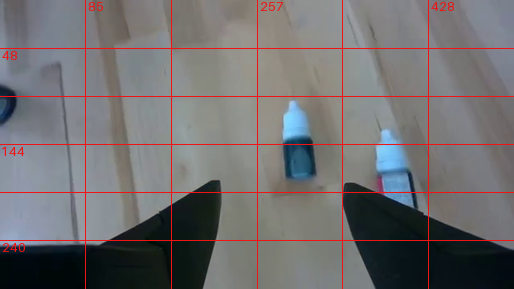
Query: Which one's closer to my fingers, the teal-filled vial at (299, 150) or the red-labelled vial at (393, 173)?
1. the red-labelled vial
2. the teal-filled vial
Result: 2. the teal-filled vial
